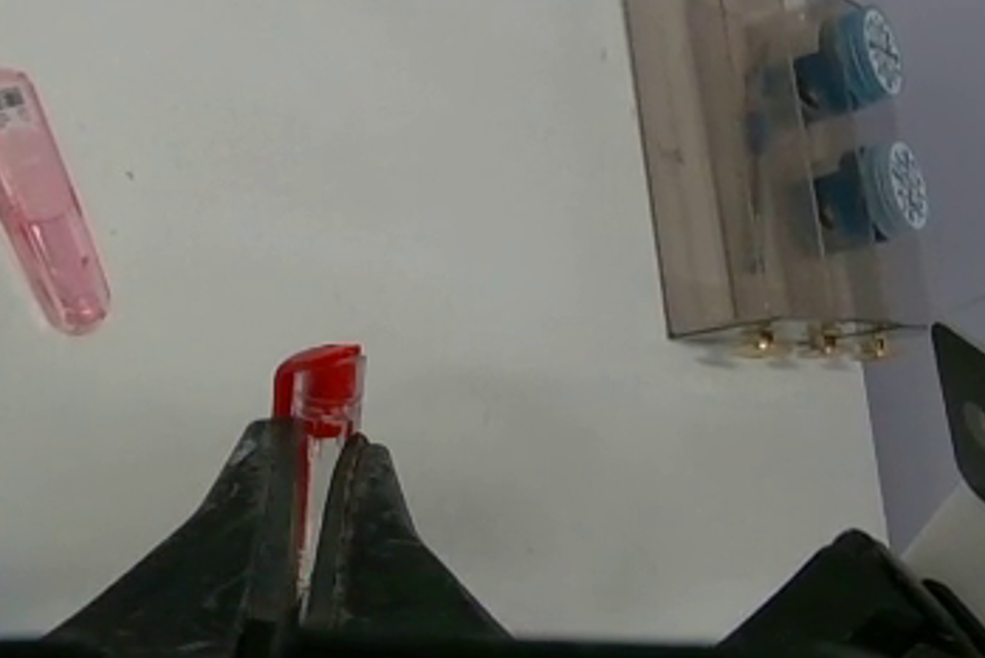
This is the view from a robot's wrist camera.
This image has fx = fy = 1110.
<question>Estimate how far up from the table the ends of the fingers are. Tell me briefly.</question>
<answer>The fingertips are 205 millimeters off the table.</answer>
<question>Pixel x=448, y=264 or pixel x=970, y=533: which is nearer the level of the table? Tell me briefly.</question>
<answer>The one that's lower is pixel x=448, y=264.</answer>
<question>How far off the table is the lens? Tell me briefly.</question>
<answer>The camera is 318 millimeters above the table.</answer>
